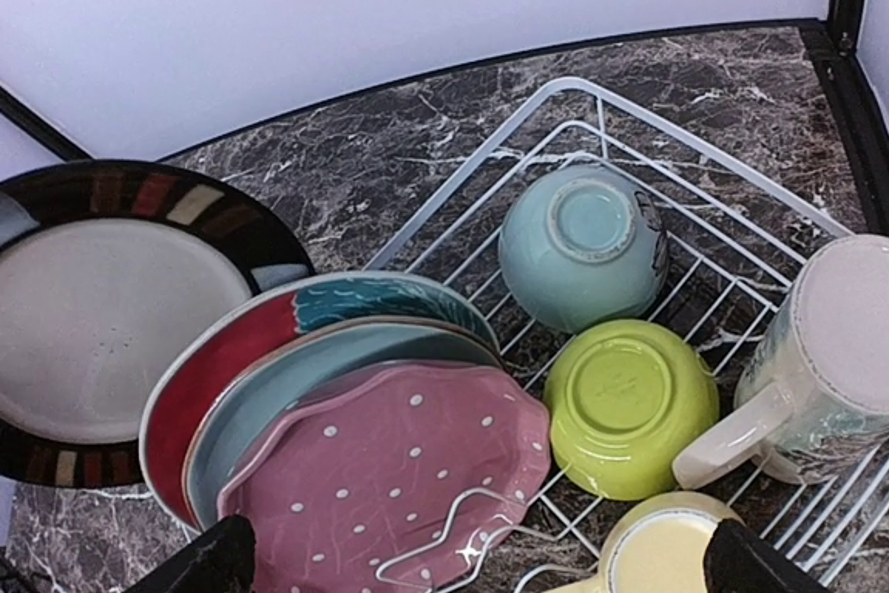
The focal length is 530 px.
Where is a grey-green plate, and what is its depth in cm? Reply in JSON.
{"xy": [294, 379], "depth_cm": 21.5}
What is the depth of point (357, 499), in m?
0.253
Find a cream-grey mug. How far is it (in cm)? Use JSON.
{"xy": [851, 348], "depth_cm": 15.9}
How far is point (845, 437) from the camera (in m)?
0.172
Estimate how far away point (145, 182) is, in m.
0.173
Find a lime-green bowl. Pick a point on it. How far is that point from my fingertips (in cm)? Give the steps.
Where the fingertips would meet: pixel (482, 557), depth ~ 9.4 cm
Lime-green bowl: pixel (630, 408), depth ~ 27.2 cm
Ahead = object depth - fingertip depth = 27.2 - 9.4 = 17.8 cm
Right of the fingertips ~ 8.0 cm
Down from the fingertips ~ 1.2 cm
Straight-line distance = sqrt(ahead**2 + right**2 + down**2) = sqrt(17.8**2 + 8.0**2 + 1.2**2) = 19.6 cm
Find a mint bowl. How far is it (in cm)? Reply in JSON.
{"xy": [584, 246], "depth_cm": 30.4}
